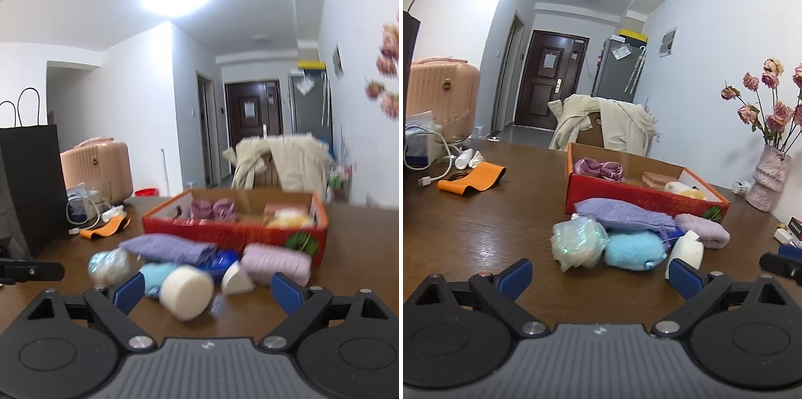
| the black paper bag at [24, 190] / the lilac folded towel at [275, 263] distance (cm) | 56 |
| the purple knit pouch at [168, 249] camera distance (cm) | 32 |
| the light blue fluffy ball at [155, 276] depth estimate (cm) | 29 |
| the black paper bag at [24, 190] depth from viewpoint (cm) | 44 |
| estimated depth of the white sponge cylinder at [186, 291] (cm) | 24 |
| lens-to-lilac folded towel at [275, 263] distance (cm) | 28 |
